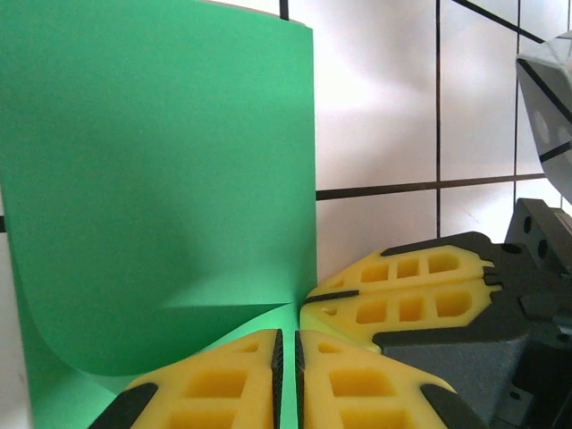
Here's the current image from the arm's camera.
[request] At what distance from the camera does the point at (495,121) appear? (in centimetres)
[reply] Depth: 22.7 cm.
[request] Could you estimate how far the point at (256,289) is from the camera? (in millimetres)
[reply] I'd estimate 125 mm.
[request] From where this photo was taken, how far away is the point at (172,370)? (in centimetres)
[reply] Estimated at 6.9 cm.
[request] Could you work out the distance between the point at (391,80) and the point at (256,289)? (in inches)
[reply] approx 4.5 in
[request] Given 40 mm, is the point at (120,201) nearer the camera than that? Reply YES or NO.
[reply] NO
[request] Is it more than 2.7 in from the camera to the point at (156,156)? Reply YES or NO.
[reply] YES
